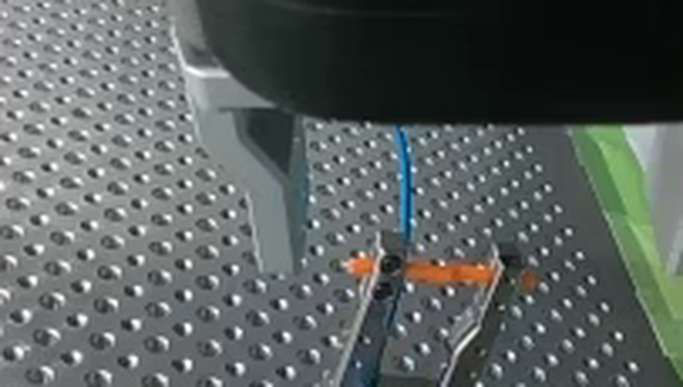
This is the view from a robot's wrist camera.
[request] Pixel 159,240 is how far from the camera, in mm? No need to be exact. Write numbers in words.
[reply] four hundred fifty-three millimetres
[request] Given pixel 317,136 and pixel 398,287, return the one closer to the camera.
[reply] pixel 398,287
[request] Which is farther from the spot the photo was taken from, pixel 109,203 or pixel 166,21?
[reply] pixel 166,21
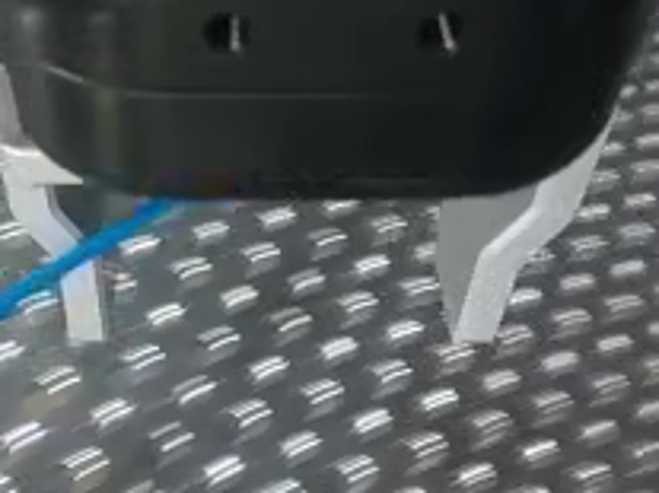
[request] Pixel 27,319 is how far from the camera, in mm? No need to be exact. Write numbers in words.
[reply] two hundred thirteen millimetres
[request] Given pixel 526,389 and pixel 55,472, return the one closer to the camera.
[reply] pixel 55,472
[request] Which is farther from the spot the photo was taken from, pixel 510,456 or pixel 552,265?
[reply] pixel 552,265
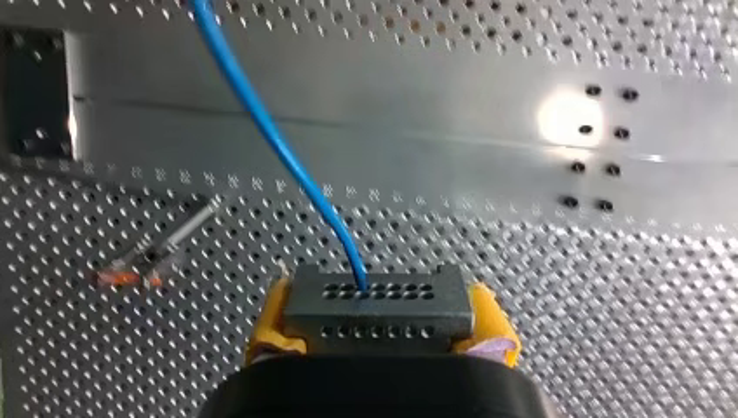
[request] Pixel 521,333 is how far from the camera, in mm? No need to be exact. Write numbers in words.
[reply] four hundred eighty-two millimetres
